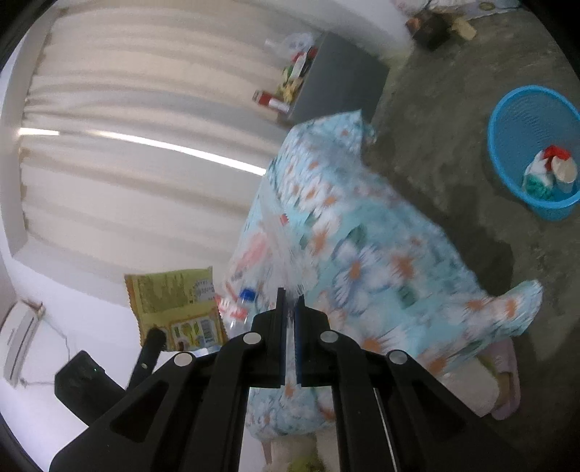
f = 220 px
the point at 203,159 depth estimate: 47.4 inches
the point at 355,138 or the point at 108,284 in front: the point at 355,138
the point at 193,116 observed depth: 42.1 inches
the point at 156,303 distance from viewpoint: 6.9 inches
measured distance the point at 193,116 to the point at 108,284: 54.3 inches
the point at 107,180 depth from viewpoint: 42.1 inches
measured depth of the point at 231,213: 56.3 inches
the point at 203,159 distance from the point at 355,138: 38.1 inches
